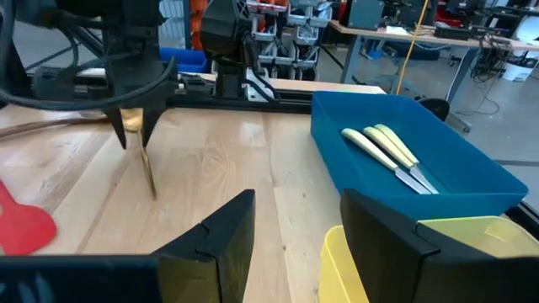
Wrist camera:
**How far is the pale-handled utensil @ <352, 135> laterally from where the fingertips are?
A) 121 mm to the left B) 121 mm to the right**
B

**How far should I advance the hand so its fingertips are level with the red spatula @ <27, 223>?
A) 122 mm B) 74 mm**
A

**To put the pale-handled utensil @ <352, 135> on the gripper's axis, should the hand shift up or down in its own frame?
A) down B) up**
A

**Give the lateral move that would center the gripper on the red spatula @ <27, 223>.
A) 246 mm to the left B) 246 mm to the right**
A

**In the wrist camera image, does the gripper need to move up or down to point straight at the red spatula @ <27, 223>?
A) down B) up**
A

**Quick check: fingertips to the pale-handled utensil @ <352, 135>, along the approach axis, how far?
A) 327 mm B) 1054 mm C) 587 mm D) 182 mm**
A

